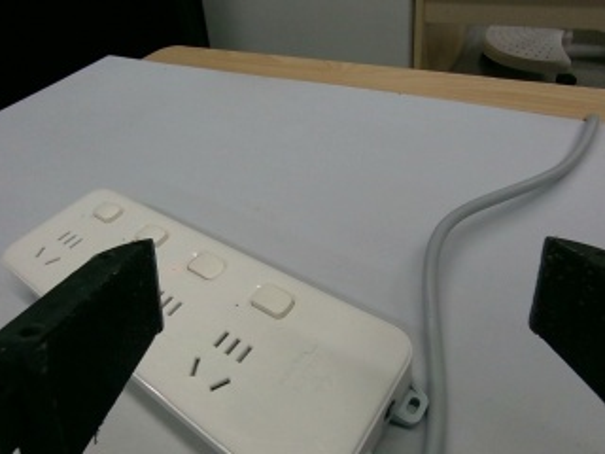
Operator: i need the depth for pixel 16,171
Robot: roughly 13.8 in
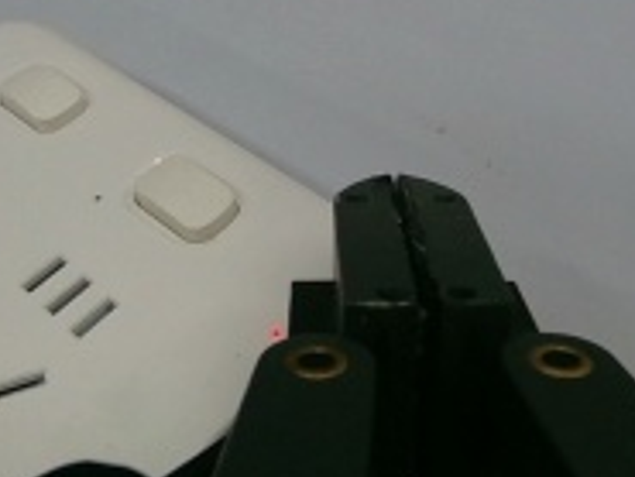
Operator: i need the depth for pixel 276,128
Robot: roughly 7.0 in
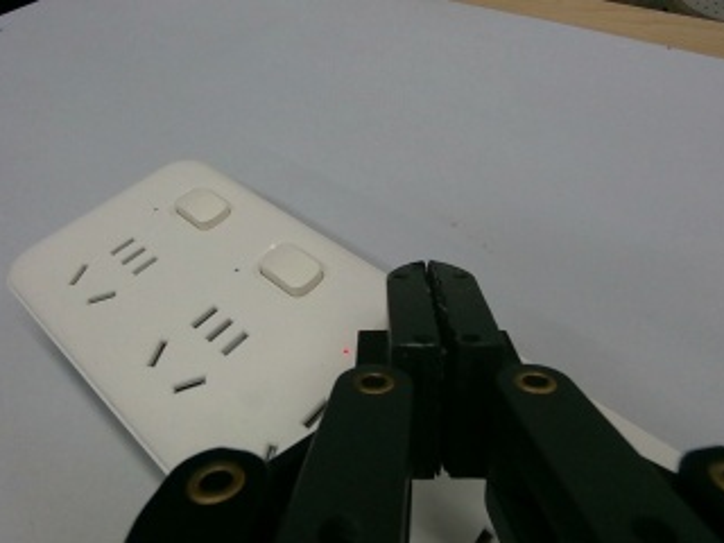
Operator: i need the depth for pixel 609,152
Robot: roughly 7.9 in
